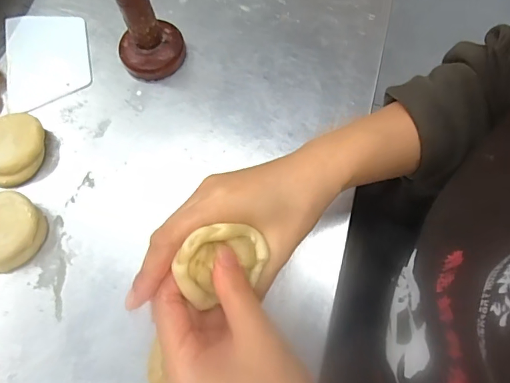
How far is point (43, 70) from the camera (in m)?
0.47
